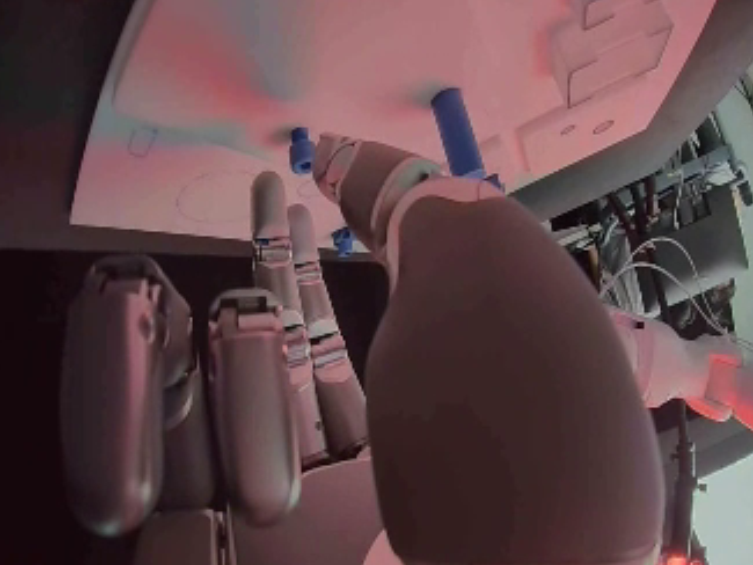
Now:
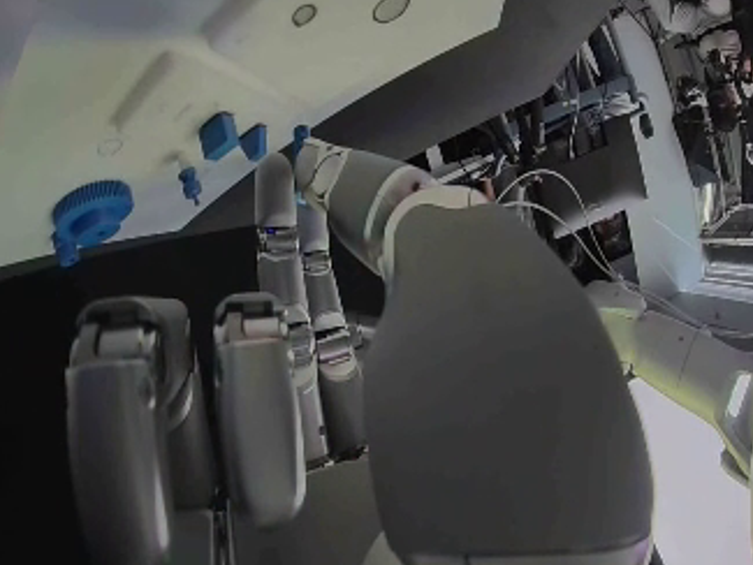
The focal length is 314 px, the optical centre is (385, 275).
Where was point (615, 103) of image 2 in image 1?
[716, 172]
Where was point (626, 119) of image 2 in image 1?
[727, 188]
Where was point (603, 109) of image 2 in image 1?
[705, 179]
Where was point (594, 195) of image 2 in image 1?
[702, 263]
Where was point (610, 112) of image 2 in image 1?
[712, 182]
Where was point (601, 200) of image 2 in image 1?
[708, 268]
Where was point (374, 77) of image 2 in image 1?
[569, 155]
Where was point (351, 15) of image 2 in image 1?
[583, 115]
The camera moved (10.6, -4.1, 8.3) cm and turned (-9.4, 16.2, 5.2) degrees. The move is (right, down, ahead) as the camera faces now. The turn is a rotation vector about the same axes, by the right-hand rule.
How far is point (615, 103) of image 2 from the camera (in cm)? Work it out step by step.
In image 1: (716, 172)
Lens distortion: too large to triangulate
Estimated depth: about 112.2 cm
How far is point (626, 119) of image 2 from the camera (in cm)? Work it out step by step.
In image 1: (727, 188)
Lens distortion: too large to triangulate
Estimated depth: about 114.9 cm
